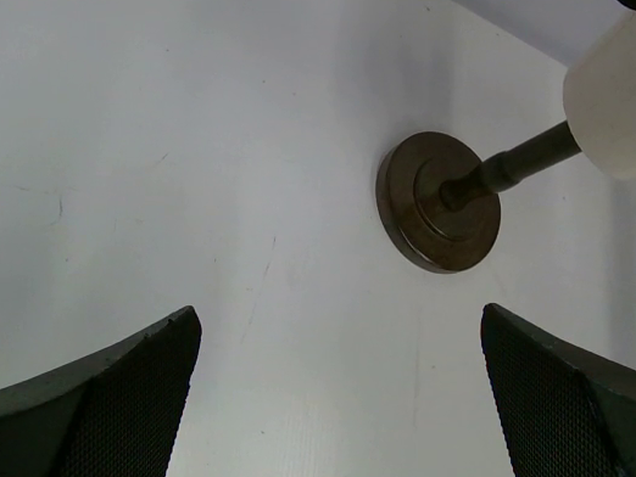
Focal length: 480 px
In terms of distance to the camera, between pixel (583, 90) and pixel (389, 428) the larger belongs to pixel (389, 428).
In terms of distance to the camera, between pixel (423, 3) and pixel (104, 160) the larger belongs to pixel (423, 3).
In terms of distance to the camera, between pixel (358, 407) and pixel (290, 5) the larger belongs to pixel (290, 5).
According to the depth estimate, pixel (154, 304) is 372 mm from the camera.
